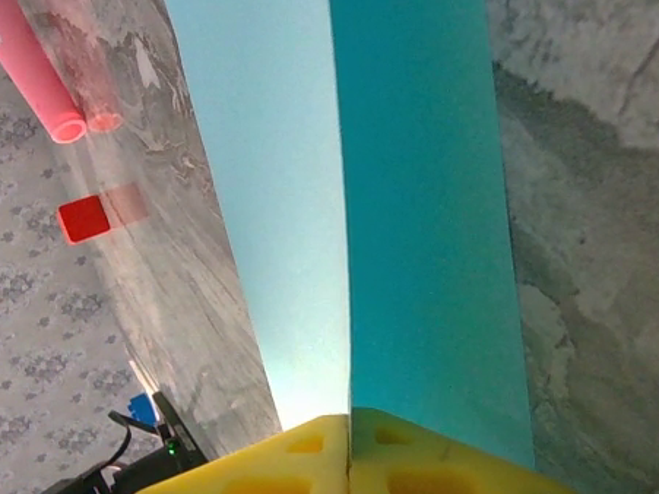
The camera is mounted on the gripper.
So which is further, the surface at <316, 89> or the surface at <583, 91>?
The surface at <316, 89>
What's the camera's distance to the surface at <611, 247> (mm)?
Approximately 63 millimetres
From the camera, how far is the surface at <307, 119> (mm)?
Approximately 106 millimetres
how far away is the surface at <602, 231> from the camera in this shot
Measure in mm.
Approximately 63 millimetres
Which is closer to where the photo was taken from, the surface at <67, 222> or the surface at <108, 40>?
The surface at <108, 40>
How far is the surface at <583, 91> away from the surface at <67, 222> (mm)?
Approximately 433 millimetres
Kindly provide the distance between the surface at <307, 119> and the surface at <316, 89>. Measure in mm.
Approximately 8 millimetres
